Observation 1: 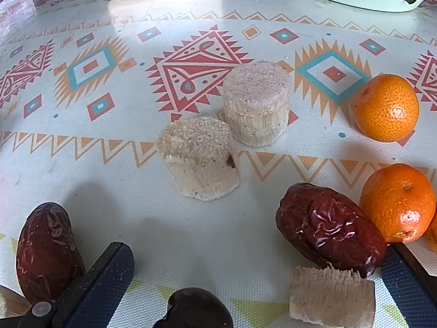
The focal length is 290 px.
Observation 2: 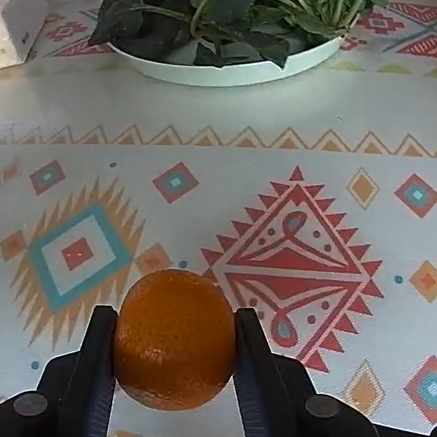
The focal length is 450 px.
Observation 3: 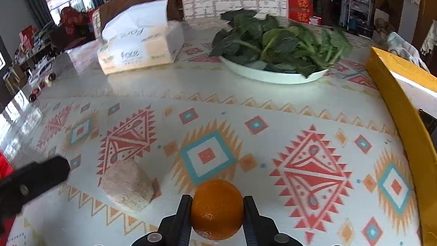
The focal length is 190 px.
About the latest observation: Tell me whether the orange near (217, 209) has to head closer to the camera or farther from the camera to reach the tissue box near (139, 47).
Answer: Farther
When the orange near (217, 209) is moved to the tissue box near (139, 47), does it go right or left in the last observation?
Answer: Left
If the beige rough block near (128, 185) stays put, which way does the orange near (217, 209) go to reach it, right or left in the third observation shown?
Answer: Left
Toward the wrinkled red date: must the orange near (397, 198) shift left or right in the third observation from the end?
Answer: Left
